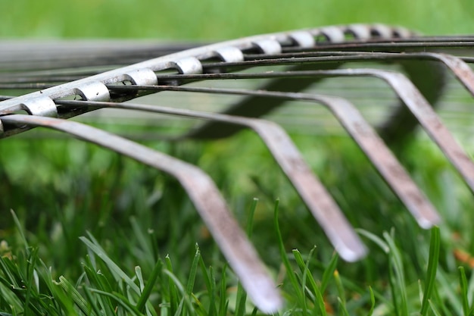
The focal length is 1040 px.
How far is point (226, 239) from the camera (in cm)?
27.3
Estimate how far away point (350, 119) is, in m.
0.325
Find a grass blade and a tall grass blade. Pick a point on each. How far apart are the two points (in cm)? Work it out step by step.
Grass blade: pixel (149, 286), depth ≈ 37.1 cm
Tall grass blade: pixel (109, 262), depth ≈ 39.6 cm
Offset across the image ≈ 1.8 cm
Depth offset = 39.6 - 37.1 = 2.5 cm
Total distance = √(offset across the image² + depth offset²) = √(1.8² + 2.5²) = 3.1 cm
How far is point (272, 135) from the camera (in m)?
0.308
